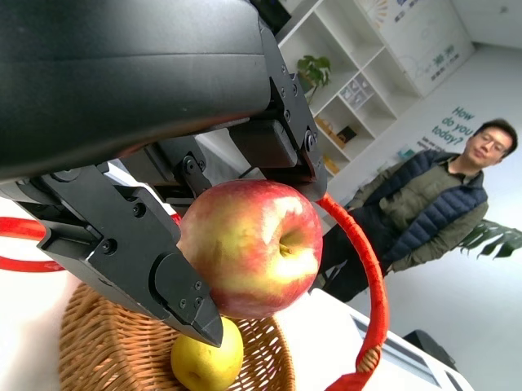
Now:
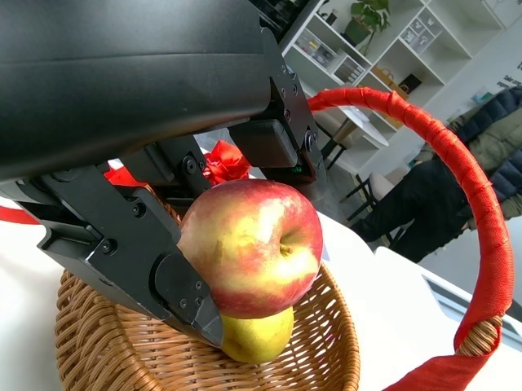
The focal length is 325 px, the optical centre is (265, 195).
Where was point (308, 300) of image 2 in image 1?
[255, 338]
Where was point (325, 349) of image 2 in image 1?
[268, 379]
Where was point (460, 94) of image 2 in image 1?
[388, 148]
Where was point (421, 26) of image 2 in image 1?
[356, 87]
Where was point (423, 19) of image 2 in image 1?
[358, 81]
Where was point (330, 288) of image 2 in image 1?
[274, 328]
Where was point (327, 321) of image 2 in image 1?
[270, 355]
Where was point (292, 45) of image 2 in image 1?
hidden
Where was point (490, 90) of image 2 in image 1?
[412, 147]
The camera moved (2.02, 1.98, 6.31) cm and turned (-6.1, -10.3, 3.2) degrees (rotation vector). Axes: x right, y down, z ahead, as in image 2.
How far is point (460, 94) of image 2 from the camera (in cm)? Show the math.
In image 1: (388, 148)
Lens distortion: small
Corrected for the turn = (388, 148) rotated by (6.1, 10.3, -3.2) degrees = (460, 96)
Parallax in y = 96 - 94 = 2 px, too small to triangulate
Depth by eye ~ 324.8 cm
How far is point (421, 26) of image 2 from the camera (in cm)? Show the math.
In image 1: (356, 87)
Lens distortion: small
Corrected for the turn = (356, 87) rotated by (6.1, 10.3, -3.2) degrees = (421, 30)
Parallax in y = 30 - 26 = 4 px, too small to triangulate
Depth by eye ~ 330.1 cm
